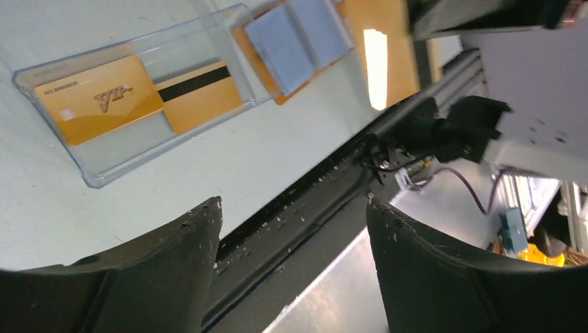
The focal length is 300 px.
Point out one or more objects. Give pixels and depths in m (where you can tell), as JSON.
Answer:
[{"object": "card holder", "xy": [298, 38], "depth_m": 0.388}, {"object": "clear box", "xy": [65, 148]}]

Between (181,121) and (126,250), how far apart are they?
0.256m

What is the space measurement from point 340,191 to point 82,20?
36.1cm

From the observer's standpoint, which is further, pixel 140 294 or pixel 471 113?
pixel 471 113

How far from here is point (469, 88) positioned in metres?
0.646

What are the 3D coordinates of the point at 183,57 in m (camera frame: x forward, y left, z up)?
(0.318, 0.121, 0.117)

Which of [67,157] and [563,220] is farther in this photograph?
[563,220]

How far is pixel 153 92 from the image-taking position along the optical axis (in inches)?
11.49

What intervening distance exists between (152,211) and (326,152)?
240 mm

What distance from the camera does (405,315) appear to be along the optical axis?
0.097 metres

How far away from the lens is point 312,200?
1.387 ft

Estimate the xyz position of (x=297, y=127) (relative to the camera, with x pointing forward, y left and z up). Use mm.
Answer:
(405, -2, 53)

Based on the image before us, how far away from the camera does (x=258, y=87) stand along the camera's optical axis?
0.369m

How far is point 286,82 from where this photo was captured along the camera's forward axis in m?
0.382

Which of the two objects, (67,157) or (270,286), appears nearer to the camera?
(67,157)

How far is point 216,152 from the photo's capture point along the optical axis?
344 mm

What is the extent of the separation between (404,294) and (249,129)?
0.297 m

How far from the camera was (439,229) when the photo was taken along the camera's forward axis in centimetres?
60.1
